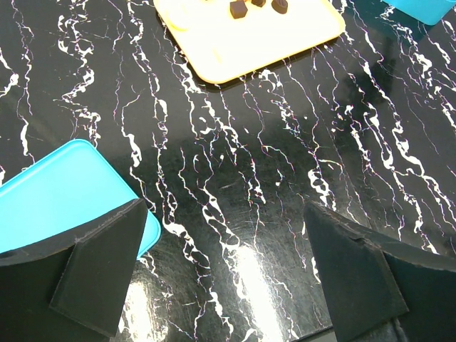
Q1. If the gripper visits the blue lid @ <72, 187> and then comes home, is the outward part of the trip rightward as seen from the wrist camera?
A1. no

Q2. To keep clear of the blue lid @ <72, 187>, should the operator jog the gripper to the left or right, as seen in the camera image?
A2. right

